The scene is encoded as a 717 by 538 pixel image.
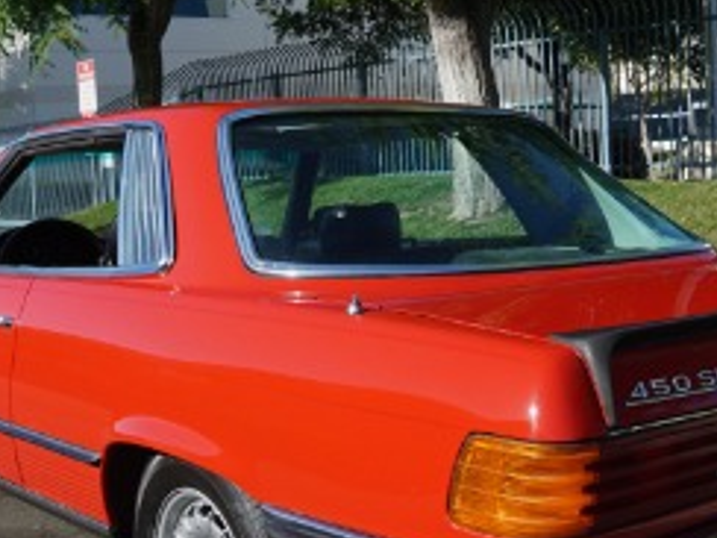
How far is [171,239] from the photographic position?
12.9 feet

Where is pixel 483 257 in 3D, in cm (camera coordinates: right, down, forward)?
(36, -3, 399)

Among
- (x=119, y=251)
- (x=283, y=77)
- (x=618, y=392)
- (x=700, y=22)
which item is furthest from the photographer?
(x=283, y=77)

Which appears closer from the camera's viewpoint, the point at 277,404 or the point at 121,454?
the point at 277,404

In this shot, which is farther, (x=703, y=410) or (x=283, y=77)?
(x=283, y=77)

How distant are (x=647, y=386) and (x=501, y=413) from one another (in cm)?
32

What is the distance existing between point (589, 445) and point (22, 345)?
2.26 m

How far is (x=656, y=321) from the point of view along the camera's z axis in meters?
3.01

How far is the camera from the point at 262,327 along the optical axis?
11.2 ft

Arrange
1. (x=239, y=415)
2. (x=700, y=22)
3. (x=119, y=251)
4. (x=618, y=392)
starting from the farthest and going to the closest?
(x=700, y=22) > (x=119, y=251) > (x=239, y=415) > (x=618, y=392)

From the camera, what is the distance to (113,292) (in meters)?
4.05

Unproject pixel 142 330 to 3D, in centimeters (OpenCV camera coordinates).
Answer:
(-59, 17, 380)

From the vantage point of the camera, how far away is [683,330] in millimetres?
2964

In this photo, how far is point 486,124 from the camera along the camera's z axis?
460 centimetres

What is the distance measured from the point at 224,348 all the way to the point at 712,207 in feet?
32.1

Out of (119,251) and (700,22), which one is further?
(700,22)

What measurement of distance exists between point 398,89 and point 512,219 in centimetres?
1442

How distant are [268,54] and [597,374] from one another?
1834cm

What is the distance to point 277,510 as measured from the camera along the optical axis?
327 centimetres

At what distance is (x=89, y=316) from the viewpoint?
408cm

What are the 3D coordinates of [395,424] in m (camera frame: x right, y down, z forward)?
(0.08, 0.34, 2.98)

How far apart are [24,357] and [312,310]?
142 cm

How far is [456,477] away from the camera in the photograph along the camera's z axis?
2.87 m
